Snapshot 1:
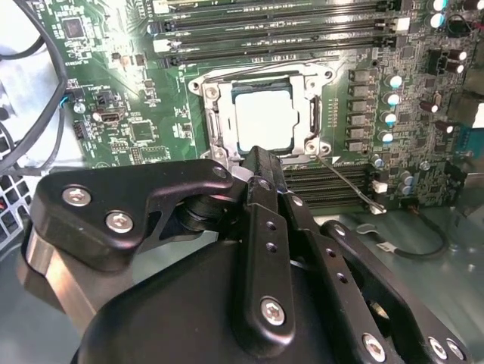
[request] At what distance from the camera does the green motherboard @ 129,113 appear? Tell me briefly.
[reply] It's roughly 22.6 centimeters from the lens.
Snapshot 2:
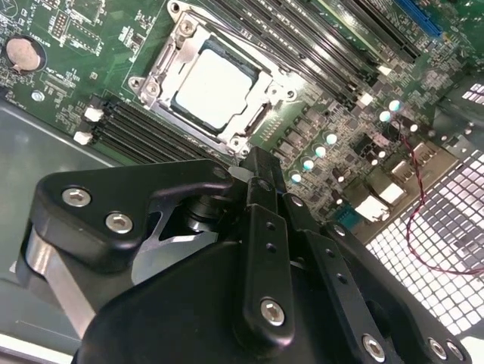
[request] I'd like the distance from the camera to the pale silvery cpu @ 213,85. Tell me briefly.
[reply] The camera is 20.6 centimeters from the pale silvery cpu @ 213,85.
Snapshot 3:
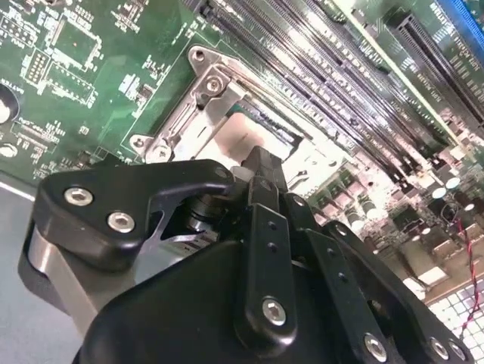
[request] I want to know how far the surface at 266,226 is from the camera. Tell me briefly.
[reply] Somewhere near 9.1 centimeters.
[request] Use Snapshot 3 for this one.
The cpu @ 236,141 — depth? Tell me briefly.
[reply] About 15.8 centimeters from the camera.
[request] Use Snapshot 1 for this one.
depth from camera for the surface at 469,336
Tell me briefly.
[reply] 16.2 centimeters or so.
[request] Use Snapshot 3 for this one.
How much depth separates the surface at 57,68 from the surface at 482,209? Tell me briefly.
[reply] Depth difference is 5.5 centimeters.
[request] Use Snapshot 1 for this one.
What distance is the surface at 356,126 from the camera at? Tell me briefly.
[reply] Its depth is about 22.9 centimeters.
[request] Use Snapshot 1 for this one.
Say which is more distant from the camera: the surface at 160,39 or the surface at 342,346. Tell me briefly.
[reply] The surface at 160,39 sits farther back.
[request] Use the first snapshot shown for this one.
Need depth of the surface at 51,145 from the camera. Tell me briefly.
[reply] It's 25.2 centimeters away.
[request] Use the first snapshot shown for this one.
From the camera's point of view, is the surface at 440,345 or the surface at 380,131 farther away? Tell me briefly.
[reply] the surface at 380,131
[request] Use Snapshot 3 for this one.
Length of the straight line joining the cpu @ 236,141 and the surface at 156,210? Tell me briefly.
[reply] Straight line: 7.7 centimeters.
